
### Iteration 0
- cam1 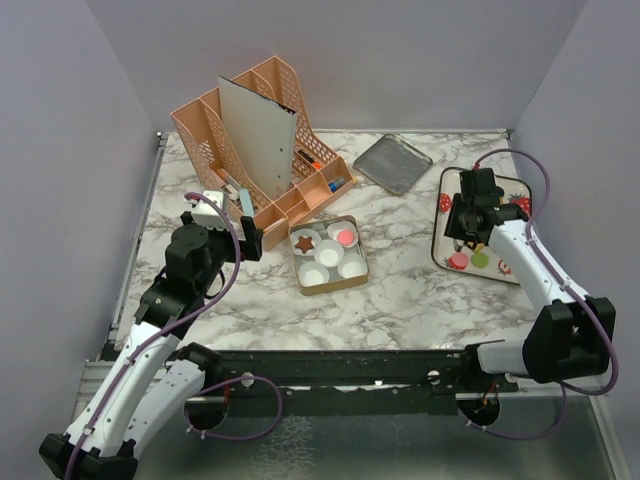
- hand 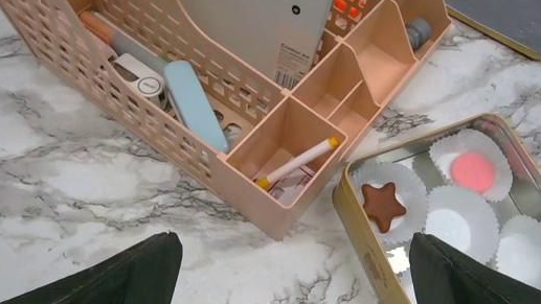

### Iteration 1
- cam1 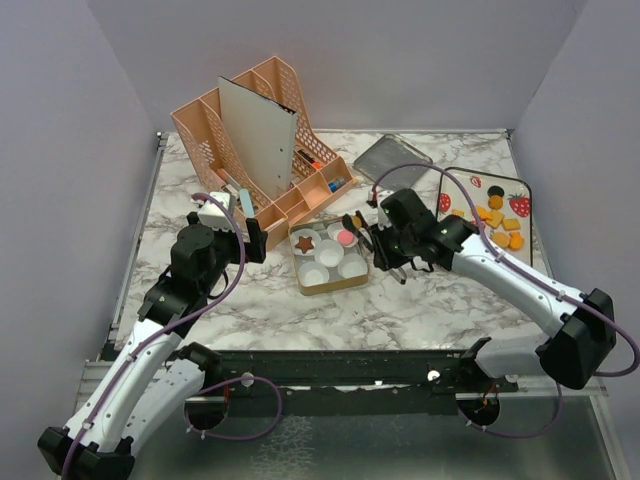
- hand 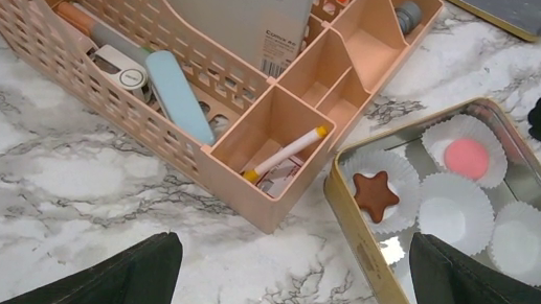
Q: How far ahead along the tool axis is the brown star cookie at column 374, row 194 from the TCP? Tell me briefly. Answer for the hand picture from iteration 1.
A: About 16.5 centimetres along the axis.
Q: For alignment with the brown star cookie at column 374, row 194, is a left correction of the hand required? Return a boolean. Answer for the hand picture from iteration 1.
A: false
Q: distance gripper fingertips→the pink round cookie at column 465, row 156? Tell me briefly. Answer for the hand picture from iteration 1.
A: About 32.1 centimetres.
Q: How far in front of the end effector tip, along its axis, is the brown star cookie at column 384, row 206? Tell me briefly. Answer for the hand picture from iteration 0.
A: Roughly 16.2 centimetres ahead of the tips.
